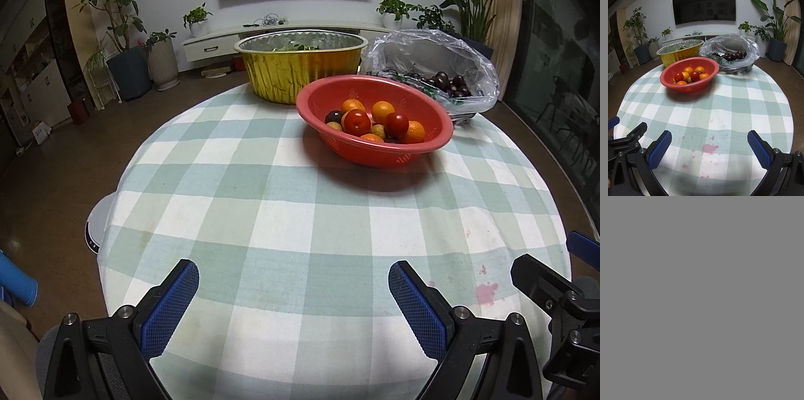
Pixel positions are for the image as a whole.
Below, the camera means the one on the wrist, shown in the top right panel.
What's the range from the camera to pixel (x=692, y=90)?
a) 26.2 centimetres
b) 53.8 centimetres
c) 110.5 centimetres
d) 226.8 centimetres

a) 26.2 centimetres

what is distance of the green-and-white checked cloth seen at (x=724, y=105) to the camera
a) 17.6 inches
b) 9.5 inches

b) 9.5 inches

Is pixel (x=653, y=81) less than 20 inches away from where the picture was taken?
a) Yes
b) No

a) Yes

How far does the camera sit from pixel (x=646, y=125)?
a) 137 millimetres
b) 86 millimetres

a) 137 millimetres

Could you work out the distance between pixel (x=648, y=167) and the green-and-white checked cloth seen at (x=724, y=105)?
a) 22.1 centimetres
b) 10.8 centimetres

a) 22.1 centimetres

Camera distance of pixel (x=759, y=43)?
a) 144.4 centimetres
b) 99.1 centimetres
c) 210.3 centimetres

a) 144.4 centimetres

